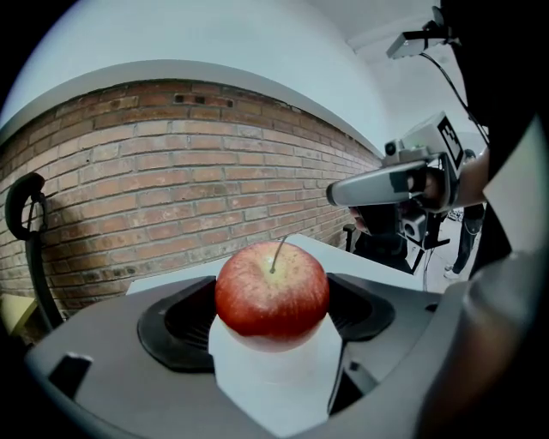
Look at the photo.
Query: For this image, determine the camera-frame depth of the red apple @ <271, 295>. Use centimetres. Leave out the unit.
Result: 5.7
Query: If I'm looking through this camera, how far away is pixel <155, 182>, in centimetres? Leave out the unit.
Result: 31.6
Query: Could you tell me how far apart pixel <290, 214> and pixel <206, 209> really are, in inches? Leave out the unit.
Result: 15.8
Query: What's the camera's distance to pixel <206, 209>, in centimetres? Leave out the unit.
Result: 42.8
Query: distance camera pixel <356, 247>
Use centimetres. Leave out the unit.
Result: 111.3
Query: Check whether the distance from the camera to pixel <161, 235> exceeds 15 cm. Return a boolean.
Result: true
